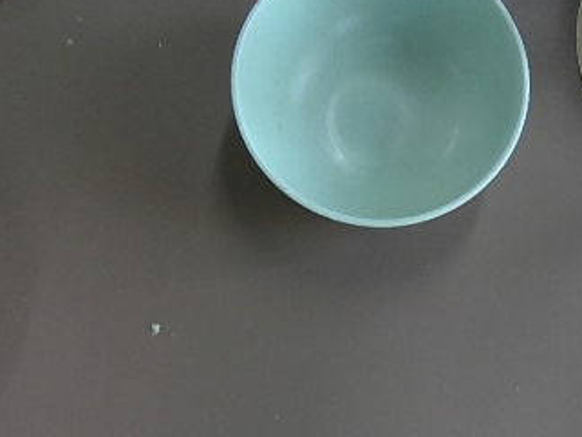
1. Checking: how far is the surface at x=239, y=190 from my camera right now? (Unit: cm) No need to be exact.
Approximately 44 centimetres.
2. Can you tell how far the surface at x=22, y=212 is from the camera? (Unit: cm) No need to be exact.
Approximately 44 centimetres.
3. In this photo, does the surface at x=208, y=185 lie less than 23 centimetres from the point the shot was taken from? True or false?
False.
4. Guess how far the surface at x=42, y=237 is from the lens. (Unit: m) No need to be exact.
Approximately 0.44 metres.
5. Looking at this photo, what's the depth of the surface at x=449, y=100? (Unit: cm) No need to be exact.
Approximately 42 centimetres.
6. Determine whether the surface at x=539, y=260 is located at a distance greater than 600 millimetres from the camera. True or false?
False.
